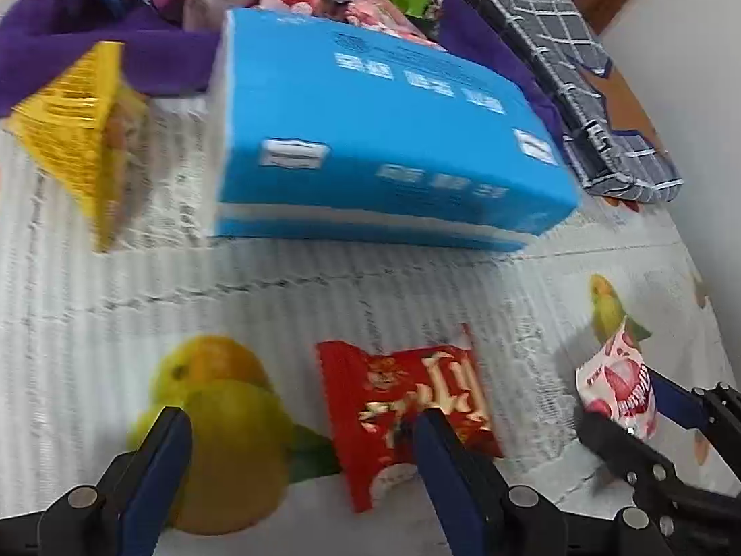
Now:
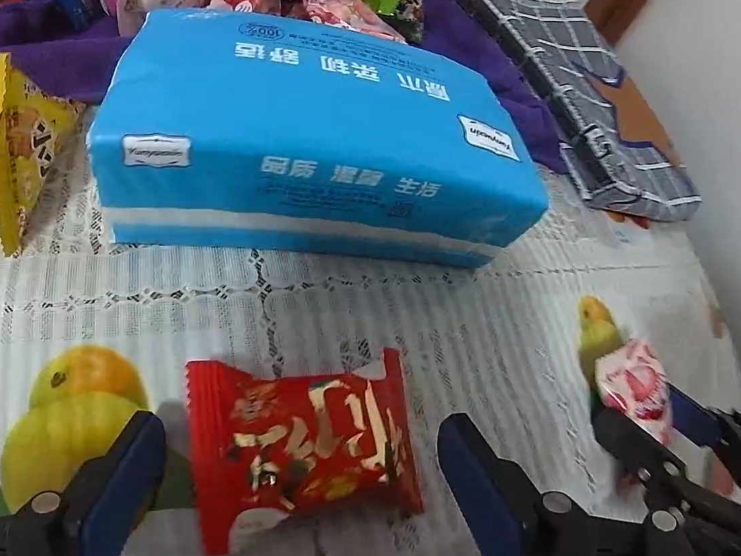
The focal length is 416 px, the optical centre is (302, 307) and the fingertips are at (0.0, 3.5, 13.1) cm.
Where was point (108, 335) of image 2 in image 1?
[225, 324]
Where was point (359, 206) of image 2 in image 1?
[441, 204]
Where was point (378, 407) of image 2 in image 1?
[473, 371]
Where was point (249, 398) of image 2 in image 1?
[376, 371]
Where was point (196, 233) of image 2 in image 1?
[295, 227]
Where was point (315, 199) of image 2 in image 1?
[408, 198]
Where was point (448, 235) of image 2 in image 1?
[500, 227]
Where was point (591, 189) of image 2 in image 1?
[591, 178]
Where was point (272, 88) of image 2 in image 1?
[373, 99]
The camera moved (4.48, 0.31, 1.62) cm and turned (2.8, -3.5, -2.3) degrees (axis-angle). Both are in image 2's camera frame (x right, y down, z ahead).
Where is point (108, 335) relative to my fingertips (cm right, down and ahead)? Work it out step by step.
In image 1: (225, 324)
Lens distortion: too large to triangulate
Depth by eye ≈ 12.6 cm
Right of the camera ≈ -6.4 cm
Down from the camera ≈ 0.9 cm
From the fingertips = (right, down, depth) - fingertips = (-6.4, 0.9, 12.6) - (0.0, 3.5, 13.1) = (-6.4, -2.6, -0.5) cm
Would closing now pinch that exact spot? no
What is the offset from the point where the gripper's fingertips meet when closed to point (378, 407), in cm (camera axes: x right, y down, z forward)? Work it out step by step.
In image 1: (473, 371)
Lens distortion: too large to triangulate
Depth by eye ≈ 11.3 cm
Right of the camera = (x - centre x) × depth / focal length = (378 - 302) × 11.3 / 416 = 2.1 cm
Down from the camera = (y - centre y) × depth / focal length = (407 - 307) × 11.3 / 416 = 2.7 cm
From the fingertips = (right, down, depth) - fingertips = (2.1, 2.7, 11.3) - (0.0, 3.5, 13.1) = (2.1, -0.8, -1.8) cm
Would closing now pinch that exact spot? maybe
